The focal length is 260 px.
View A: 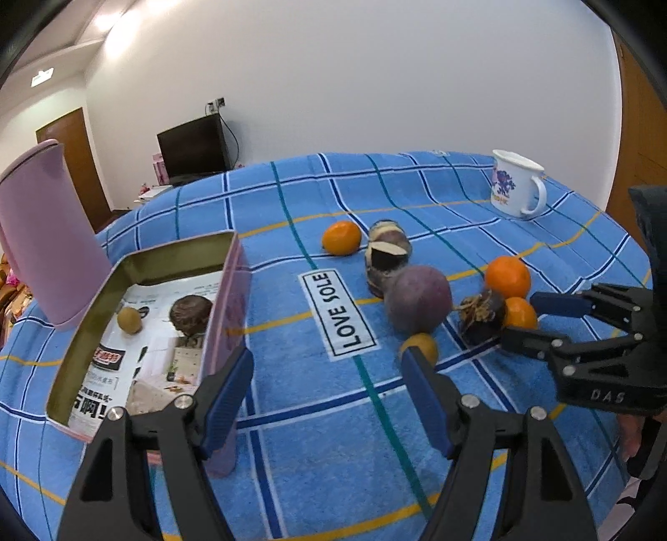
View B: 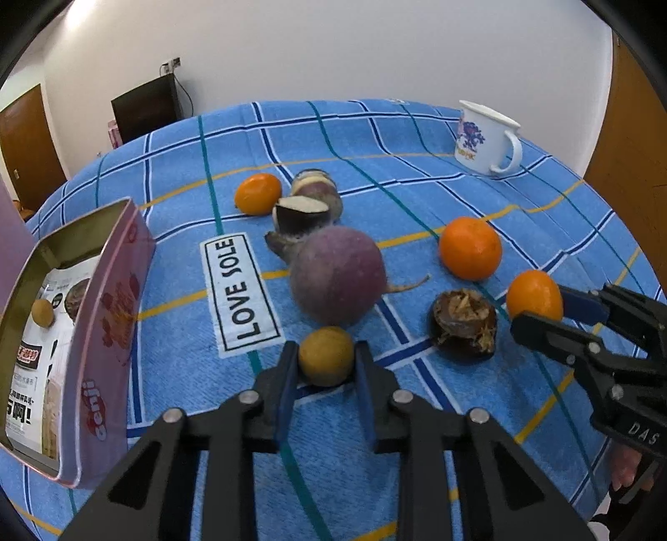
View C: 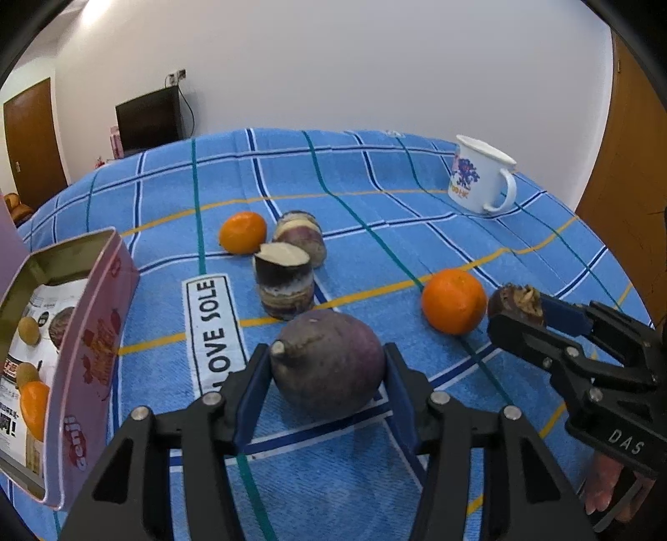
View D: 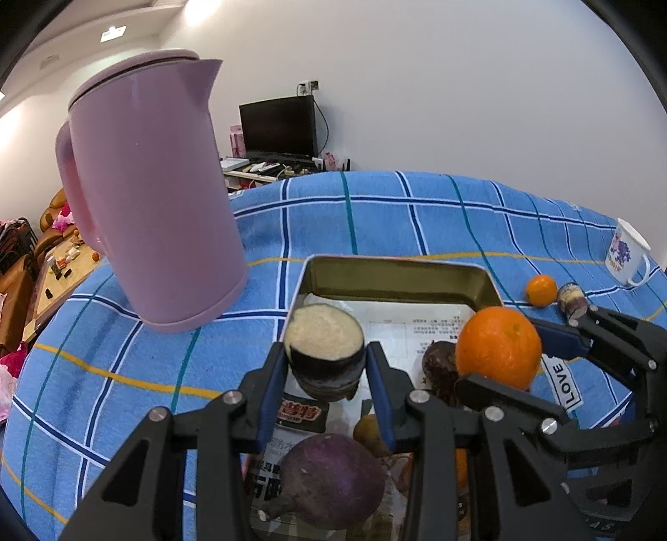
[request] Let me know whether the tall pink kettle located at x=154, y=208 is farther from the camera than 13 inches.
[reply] nope
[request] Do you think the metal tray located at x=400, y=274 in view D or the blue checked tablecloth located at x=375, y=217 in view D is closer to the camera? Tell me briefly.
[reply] The metal tray.
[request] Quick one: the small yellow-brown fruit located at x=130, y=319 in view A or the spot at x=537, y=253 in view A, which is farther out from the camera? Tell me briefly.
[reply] The spot at x=537, y=253 in view A lies farther out.
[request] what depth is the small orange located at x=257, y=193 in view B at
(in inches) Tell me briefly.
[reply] The depth is 7.5 inches.
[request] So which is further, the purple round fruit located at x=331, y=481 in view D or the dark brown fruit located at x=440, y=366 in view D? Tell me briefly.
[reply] The dark brown fruit, it's more distant.
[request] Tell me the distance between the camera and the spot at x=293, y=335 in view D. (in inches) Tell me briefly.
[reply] It's about 4.2 inches away.
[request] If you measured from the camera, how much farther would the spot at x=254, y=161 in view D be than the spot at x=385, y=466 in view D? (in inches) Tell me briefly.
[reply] It's 68.9 inches deeper.
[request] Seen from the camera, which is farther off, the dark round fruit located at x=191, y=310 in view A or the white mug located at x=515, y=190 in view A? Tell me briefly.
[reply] The farther one is the white mug.
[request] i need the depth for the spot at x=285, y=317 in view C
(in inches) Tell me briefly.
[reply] Estimated at 6.3 inches.
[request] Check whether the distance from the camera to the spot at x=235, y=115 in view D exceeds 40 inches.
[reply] yep
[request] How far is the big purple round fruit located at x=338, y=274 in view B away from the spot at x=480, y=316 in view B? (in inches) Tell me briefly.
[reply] Roughly 3.1 inches in a straight line.
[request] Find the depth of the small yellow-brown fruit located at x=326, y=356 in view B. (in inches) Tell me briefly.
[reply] Roughly 4.1 inches.
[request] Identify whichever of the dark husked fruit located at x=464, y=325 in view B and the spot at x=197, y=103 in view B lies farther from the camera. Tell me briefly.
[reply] That's the spot at x=197, y=103 in view B.
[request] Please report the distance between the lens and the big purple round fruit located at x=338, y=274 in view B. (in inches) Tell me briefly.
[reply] 4.2 inches, roughly.
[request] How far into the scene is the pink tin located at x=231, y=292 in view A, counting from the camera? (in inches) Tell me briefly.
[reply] 7.1 inches.
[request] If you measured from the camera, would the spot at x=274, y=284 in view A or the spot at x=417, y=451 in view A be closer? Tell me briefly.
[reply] The spot at x=417, y=451 in view A is closer.
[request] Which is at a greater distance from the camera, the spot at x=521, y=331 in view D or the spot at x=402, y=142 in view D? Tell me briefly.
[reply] The spot at x=402, y=142 in view D is deeper.
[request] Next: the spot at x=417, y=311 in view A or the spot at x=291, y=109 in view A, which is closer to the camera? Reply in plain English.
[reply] The spot at x=417, y=311 in view A, by the look of it.
